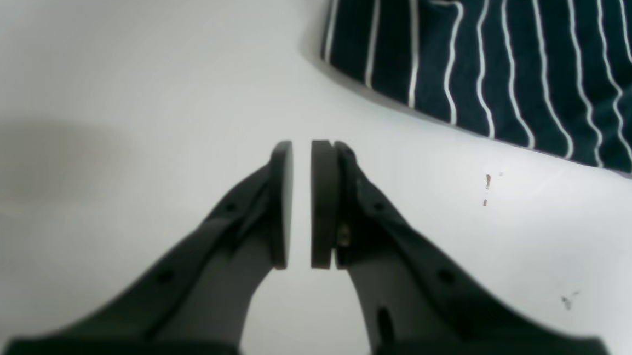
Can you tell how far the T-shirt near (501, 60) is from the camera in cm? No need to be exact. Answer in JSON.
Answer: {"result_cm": 21}
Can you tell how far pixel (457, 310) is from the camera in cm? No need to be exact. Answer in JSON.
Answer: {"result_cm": 5}
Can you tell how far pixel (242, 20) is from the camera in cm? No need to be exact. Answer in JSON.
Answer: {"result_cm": 18}
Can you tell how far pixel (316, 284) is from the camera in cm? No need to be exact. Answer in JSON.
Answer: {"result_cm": 20}
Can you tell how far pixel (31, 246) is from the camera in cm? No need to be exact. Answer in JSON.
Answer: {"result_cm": 17}
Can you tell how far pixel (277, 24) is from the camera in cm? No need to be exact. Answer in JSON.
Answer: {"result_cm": 18}
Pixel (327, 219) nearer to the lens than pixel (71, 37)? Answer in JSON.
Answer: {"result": true}
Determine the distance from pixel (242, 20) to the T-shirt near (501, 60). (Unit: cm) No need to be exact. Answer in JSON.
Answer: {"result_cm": 18}
